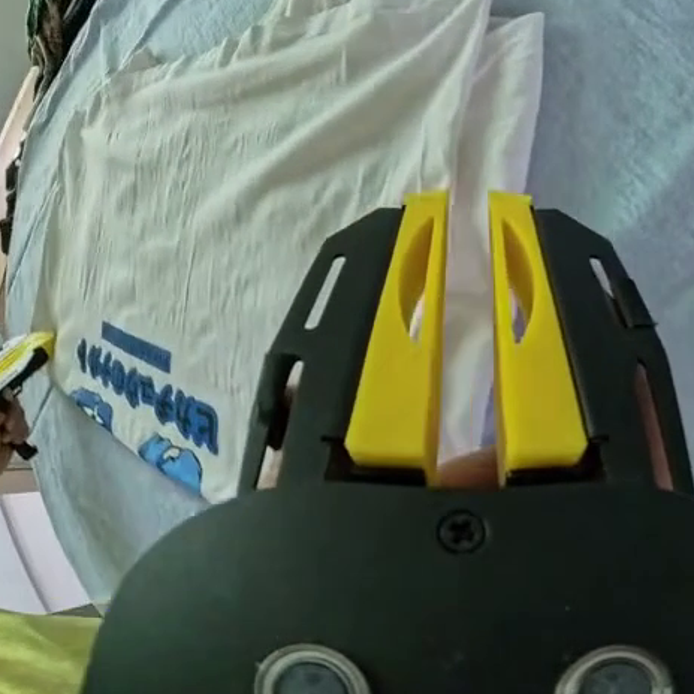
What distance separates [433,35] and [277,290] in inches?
7.87

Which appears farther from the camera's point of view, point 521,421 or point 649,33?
point 649,33

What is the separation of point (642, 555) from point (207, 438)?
0.34 m

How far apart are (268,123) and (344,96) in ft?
0.24

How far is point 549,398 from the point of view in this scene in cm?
6.6

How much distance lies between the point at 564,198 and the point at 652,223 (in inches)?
1.93

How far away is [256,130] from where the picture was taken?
0.997 feet

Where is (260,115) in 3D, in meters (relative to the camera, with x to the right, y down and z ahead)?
(-0.077, -0.175, 0.302)

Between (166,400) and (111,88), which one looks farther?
(111,88)

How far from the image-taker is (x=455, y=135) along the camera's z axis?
20.6 cm

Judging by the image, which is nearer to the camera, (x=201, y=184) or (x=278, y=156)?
(x=278, y=156)

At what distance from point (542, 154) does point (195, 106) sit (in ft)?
1.07

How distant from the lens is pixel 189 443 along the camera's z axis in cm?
36.3

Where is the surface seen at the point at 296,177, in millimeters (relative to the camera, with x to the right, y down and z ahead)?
(-39, -113, 277)

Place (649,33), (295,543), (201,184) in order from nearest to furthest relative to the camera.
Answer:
(295,543)
(649,33)
(201,184)

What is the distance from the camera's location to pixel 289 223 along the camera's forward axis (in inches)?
11.12

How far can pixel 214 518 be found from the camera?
62 mm

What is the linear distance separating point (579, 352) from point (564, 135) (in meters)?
0.18

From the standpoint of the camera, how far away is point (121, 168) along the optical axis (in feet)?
1.42

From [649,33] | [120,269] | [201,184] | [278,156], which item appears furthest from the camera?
[120,269]

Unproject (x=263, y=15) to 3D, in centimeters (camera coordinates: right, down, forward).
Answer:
(-10.3, -30.2, 32.4)

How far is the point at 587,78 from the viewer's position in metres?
0.17

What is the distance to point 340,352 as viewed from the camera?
0.267 feet
